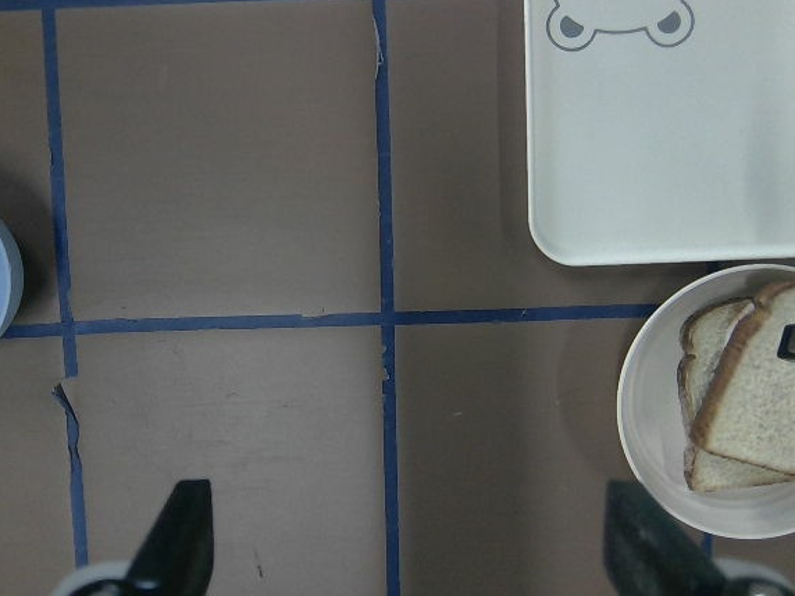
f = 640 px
Is less or more of the plate at x=648, y=407 found on the photo's right half than on its left half?
Answer: more
Panning which way, right or left, would be a mistake if you want the plate at x=648, y=407 centred in the shot?
Answer: left
